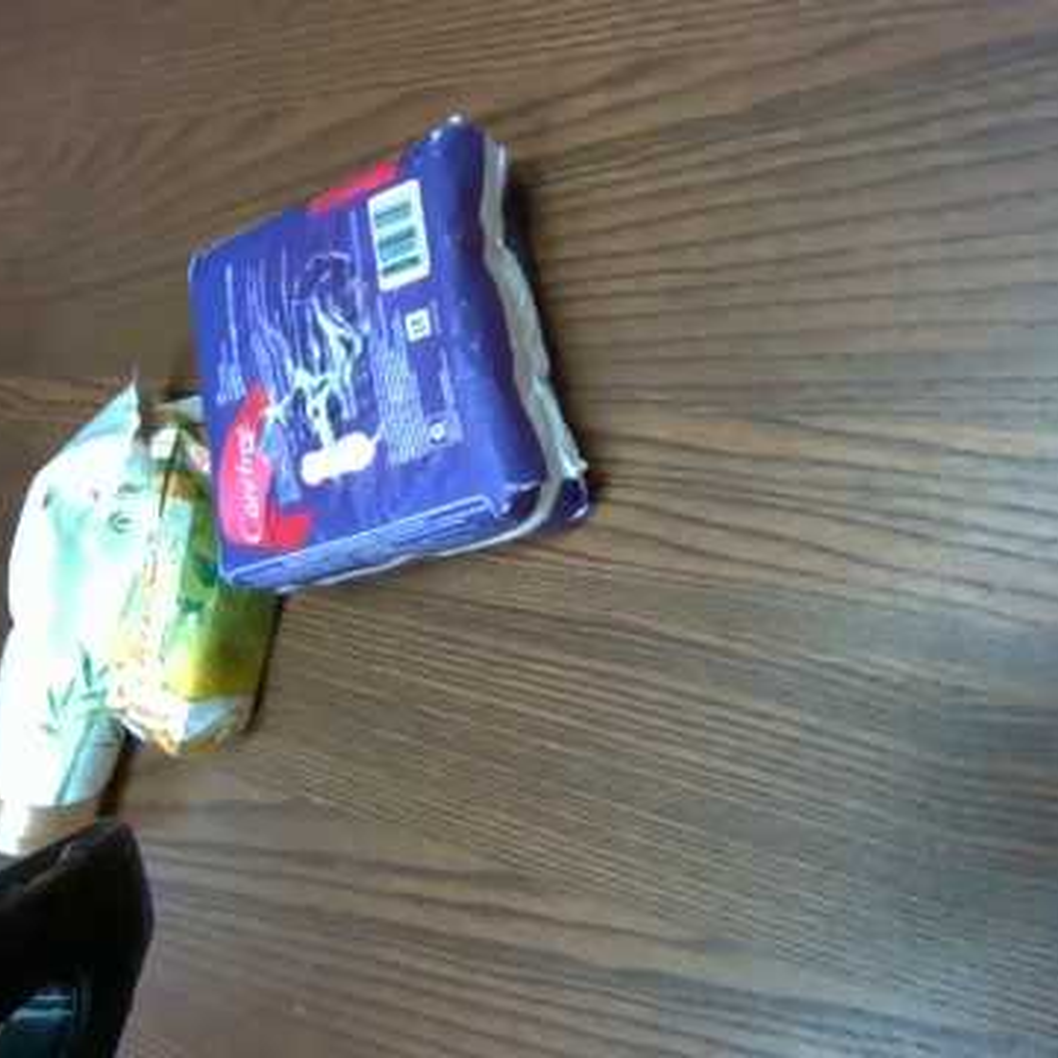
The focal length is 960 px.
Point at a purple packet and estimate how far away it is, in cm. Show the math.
Position in the image: (386, 427)
Edge pixels: (321, 194), (412, 556)
Apparent size = sqrt((412 - 321)^2 + (556 - 194)^2) = 373 px
Physical size ≈ 12.4 cm
Distance from the camera = focal length * physical size / apparent size = 960 * 12.4 / 373 = 31.9 cm
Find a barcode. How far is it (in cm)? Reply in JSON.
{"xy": [398, 236], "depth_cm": 29.7}
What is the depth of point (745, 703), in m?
0.30
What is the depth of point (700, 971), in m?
0.30
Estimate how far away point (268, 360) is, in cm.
31.9
